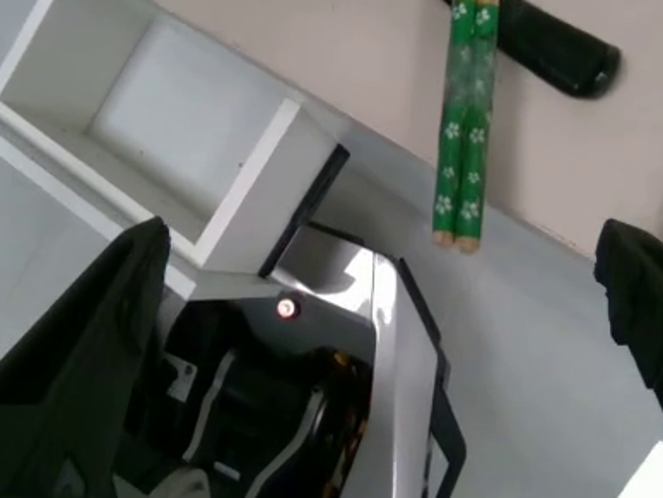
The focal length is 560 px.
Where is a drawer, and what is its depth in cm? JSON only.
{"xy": [151, 115], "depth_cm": 68.6}
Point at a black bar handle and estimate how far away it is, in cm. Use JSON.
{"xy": [564, 53], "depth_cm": 17.8}
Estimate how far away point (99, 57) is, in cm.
66.8
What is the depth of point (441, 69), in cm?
19.3
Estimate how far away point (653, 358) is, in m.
0.104
